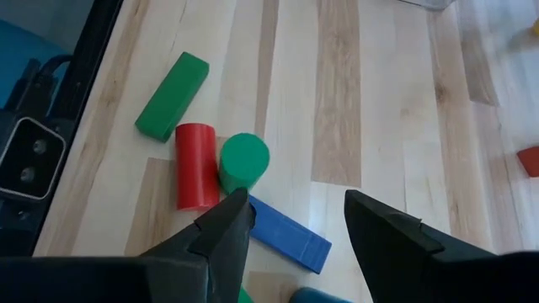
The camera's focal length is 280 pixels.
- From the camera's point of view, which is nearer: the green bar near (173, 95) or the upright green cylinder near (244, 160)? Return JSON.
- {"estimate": "upright green cylinder"}
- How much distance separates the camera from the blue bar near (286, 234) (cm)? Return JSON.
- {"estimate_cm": 19.8}
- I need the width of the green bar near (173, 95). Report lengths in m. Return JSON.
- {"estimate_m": 0.027}
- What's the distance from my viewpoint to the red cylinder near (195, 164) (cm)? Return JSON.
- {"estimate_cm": 18.8}
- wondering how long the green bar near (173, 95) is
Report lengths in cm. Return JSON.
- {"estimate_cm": 7.6}
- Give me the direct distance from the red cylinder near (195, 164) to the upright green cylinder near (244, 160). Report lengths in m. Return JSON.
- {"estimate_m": 0.044}
